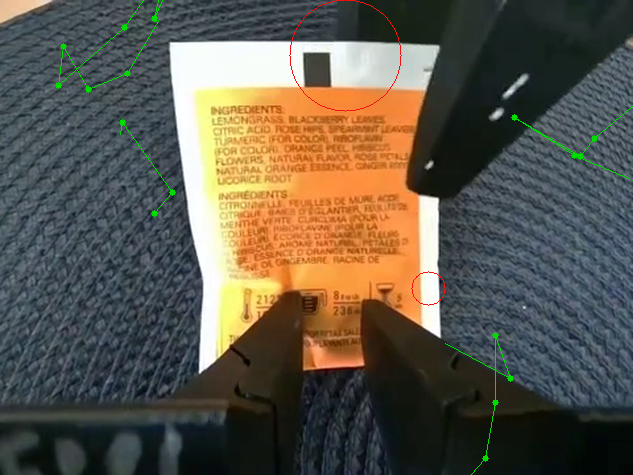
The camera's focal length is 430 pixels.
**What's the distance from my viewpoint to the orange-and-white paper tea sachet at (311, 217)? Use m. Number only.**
0.105

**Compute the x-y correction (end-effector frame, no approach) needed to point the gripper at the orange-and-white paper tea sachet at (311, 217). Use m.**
0.006 left, 0.025 up

